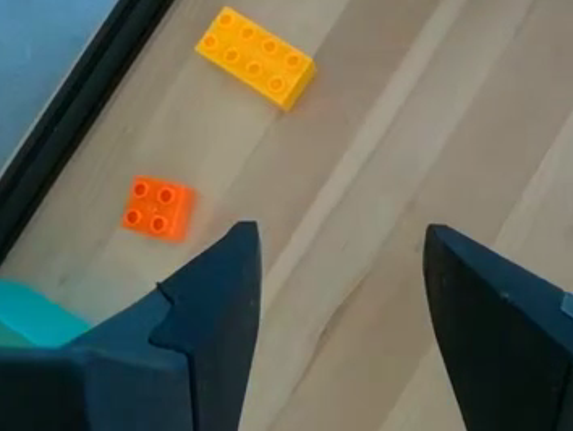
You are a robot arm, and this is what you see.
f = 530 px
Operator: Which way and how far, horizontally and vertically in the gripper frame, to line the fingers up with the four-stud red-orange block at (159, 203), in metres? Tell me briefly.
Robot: Go 0.088 metres left and 0.069 metres down.
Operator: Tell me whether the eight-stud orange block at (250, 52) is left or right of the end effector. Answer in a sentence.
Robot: To line up with the eight-stud orange block at (250, 52), the gripper must shift left.
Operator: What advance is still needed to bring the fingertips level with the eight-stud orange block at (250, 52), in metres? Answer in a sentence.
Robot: In the pointing direction, the distance still to close between the jaws and the eight-stud orange block at (250, 52) is 0.212 metres.
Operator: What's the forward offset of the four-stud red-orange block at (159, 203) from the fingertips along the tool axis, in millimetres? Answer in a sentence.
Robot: Measured along the approach axis, the fingertips are short of the four-stud red-orange block at (159, 203) by 177 millimetres.
